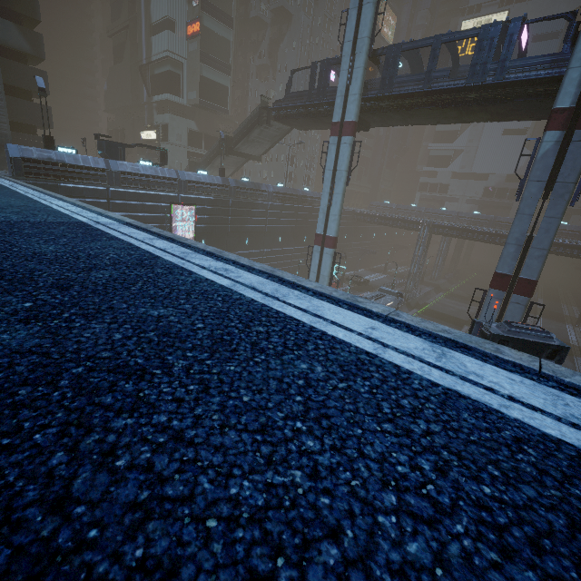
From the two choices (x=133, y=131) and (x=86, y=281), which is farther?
(x=133, y=131)

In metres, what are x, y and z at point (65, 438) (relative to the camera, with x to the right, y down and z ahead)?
(-0.93, 0.61, 1.20)

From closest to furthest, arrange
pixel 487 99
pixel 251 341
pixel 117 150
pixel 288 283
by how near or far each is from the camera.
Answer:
pixel 251 341 → pixel 288 283 → pixel 487 99 → pixel 117 150

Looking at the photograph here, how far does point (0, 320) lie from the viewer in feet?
6.60

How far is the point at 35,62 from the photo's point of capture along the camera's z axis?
96.1 ft

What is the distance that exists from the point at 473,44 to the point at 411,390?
98.9 meters

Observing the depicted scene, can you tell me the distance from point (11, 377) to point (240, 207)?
110 ft

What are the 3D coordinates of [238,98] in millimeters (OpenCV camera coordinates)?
(-10972, -40358, 61062)

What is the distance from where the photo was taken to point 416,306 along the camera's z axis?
149 feet

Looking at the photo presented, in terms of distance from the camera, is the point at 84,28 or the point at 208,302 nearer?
the point at 208,302

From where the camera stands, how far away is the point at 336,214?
81.6 feet

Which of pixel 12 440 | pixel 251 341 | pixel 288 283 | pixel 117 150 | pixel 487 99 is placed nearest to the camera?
pixel 12 440

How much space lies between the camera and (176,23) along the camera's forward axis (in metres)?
40.4

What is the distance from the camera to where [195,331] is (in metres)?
2.19

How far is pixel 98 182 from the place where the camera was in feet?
74.9

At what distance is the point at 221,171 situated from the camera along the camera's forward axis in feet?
109

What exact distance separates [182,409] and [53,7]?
110495 millimetres

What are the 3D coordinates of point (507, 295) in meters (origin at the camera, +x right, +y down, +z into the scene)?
(13.36, 0.31, 17.92)

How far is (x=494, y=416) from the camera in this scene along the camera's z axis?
1.68 m

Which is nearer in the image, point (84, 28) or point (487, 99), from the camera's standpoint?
point (487, 99)

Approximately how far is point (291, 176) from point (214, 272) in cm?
5924

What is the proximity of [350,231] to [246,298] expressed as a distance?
54040mm

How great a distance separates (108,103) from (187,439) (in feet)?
240
